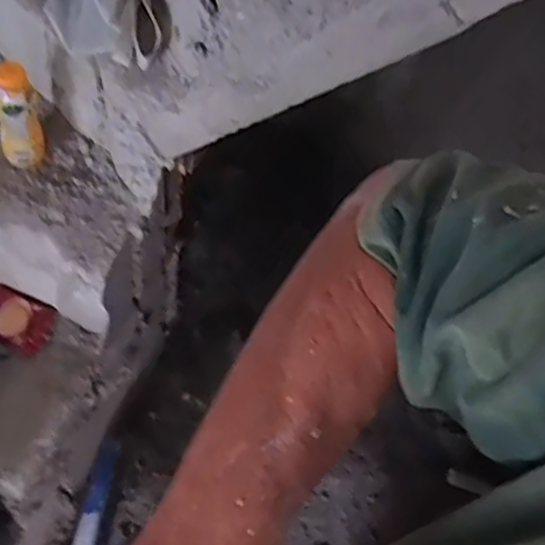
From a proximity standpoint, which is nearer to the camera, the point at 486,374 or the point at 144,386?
the point at 486,374

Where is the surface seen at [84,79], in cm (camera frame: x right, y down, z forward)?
(-26.8, -27.5, 99.7)

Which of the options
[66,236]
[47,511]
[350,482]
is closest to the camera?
[66,236]

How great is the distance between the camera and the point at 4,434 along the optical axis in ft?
3.33

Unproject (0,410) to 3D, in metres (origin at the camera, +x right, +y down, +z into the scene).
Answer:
(-0.398, 0.201, 1.029)

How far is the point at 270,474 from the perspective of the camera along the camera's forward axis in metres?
0.30

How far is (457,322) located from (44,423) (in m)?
0.88

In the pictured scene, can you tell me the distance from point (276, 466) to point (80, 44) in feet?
2.66

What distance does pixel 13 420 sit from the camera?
1.03 meters

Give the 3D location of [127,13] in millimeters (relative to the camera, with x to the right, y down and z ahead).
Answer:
(-196, -351, 945)

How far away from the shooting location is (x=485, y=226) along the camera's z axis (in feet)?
0.91

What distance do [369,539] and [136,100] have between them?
36.39 inches

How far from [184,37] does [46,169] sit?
13.23 inches

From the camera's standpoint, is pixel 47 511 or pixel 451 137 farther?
pixel 451 137

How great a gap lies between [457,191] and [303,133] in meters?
1.43

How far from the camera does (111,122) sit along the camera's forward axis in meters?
1.01

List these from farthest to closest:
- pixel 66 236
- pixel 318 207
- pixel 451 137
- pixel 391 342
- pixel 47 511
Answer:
pixel 318 207, pixel 451 137, pixel 47 511, pixel 66 236, pixel 391 342

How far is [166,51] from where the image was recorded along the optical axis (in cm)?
96.2

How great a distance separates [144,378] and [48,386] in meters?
0.37

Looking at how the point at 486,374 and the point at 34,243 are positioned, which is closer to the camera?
the point at 486,374

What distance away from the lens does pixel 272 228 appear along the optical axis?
181.3 cm

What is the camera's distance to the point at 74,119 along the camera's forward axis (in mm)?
1086

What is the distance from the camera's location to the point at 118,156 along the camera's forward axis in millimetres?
1043
